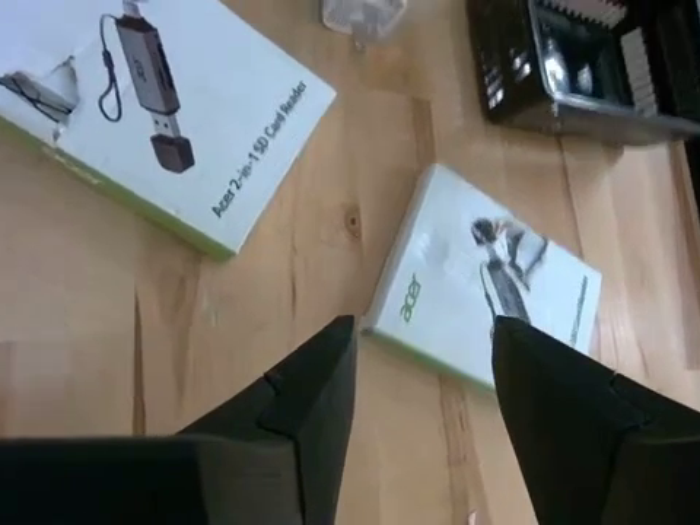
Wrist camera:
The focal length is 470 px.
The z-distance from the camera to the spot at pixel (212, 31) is 0.18 m.
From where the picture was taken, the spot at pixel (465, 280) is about 0.21 m away.
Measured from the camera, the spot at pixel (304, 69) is 0.20 m away.
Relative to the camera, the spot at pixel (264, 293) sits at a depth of 0.19 m.
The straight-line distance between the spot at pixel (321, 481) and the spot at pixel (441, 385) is 0.15 m.
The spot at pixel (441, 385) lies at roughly 0.21 m from the camera.
